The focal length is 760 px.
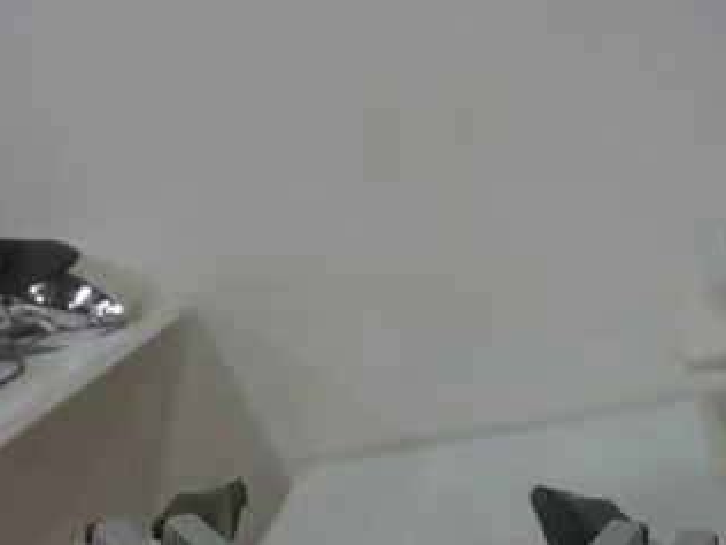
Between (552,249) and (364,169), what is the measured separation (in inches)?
7.54

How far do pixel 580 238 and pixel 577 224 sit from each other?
1.3cm

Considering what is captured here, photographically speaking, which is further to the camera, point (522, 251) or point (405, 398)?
point (405, 398)

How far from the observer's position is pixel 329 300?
0.760 metres

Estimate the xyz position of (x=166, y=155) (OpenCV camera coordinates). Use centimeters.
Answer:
(-19.8, -11.7, 77.0)

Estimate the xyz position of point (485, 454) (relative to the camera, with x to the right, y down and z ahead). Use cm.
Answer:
(11.6, 17.2, 70.8)

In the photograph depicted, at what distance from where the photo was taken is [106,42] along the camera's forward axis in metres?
0.761

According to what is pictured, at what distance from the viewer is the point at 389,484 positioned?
0.710 meters

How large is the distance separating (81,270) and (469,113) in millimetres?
405

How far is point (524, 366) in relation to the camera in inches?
28.62

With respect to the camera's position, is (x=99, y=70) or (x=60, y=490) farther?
(x=60, y=490)

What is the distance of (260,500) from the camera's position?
32.66 inches

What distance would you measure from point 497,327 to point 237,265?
10.59 inches

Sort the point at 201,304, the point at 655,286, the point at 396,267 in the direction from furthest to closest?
the point at 201,304
the point at 396,267
the point at 655,286

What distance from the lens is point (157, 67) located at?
75.4 cm

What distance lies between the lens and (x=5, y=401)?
57.9cm

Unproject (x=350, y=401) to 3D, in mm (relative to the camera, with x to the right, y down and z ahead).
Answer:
(-13, 134, 780)

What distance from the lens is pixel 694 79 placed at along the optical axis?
2.097 feet

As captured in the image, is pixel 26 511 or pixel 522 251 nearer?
pixel 522 251

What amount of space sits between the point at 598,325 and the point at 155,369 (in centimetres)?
46.8

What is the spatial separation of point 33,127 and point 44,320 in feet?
0.694

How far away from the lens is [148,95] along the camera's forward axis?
0.762 meters

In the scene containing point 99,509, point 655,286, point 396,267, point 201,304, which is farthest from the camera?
point 99,509
